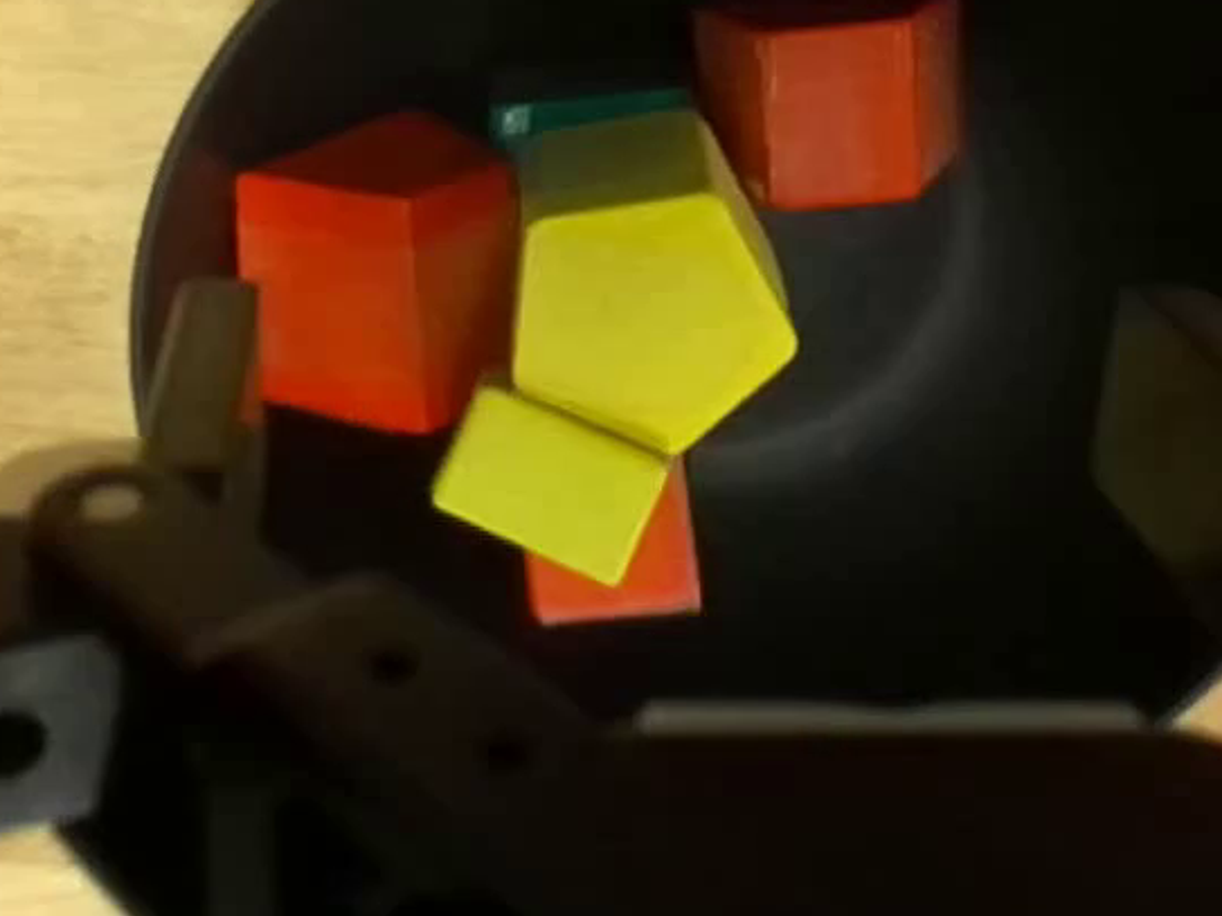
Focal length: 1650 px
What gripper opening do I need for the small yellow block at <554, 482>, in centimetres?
2.0 cm.
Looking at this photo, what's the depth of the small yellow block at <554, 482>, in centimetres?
22.4 cm.
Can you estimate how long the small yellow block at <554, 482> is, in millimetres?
28 mm.
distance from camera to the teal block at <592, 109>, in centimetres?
25.0 cm.
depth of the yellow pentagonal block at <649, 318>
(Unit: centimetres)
22.0 cm.
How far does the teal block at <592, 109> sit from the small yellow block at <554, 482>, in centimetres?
5.9 cm.
